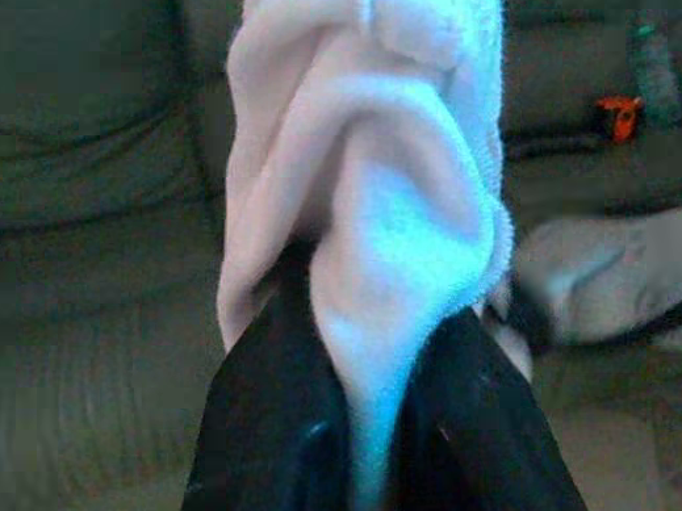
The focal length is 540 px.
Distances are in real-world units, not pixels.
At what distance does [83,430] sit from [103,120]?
0.557m

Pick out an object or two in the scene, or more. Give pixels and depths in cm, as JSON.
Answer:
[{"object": "cloth", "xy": [376, 188], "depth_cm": 6.3}]

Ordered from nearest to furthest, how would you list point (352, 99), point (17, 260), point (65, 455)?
1. point (352, 99)
2. point (65, 455)
3. point (17, 260)

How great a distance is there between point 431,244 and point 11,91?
3.297 ft

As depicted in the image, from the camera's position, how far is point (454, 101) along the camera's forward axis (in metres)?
0.065

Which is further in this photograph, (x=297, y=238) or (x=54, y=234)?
(x=54, y=234)

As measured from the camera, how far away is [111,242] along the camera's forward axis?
0.855 metres

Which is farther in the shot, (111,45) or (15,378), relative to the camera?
(111,45)

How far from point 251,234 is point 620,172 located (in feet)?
3.761

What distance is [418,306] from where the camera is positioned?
2.43 inches

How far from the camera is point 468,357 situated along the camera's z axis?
0.063m

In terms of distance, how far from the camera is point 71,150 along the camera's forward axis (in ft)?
2.942

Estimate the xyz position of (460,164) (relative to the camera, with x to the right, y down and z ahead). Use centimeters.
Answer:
(1.4, -1.1, 6.3)

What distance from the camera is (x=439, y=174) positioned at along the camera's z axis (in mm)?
63

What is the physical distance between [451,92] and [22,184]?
988 mm

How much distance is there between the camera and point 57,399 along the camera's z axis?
1.977ft

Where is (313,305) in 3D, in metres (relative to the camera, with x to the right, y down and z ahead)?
(-0.004, 0.006, 0.067)

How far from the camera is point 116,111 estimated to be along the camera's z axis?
36.26 inches
